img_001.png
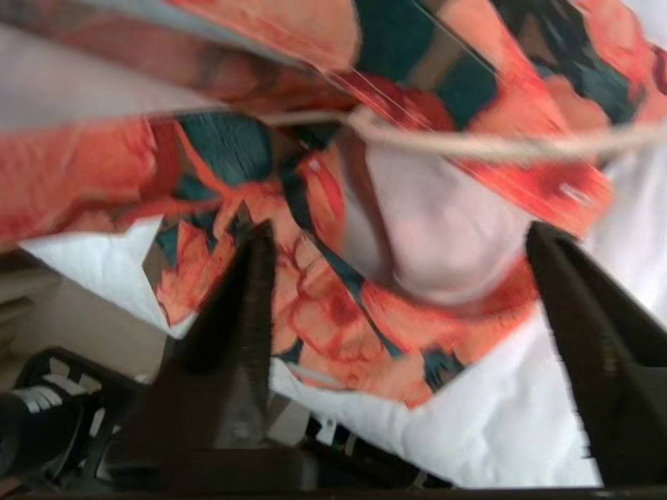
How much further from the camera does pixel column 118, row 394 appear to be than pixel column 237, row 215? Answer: roughly 11.2 cm
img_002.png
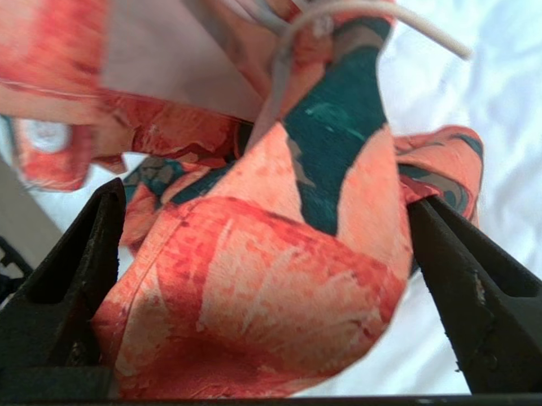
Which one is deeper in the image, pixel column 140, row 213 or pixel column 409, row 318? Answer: pixel column 140, row 213
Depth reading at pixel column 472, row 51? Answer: roughly 41.8 cm
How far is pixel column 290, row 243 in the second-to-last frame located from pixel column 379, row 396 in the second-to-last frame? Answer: roughly 16.0 cm
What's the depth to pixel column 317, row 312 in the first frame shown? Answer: roughly 40.8 cm
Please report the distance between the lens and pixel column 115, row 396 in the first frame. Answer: roughly 53.8 cm
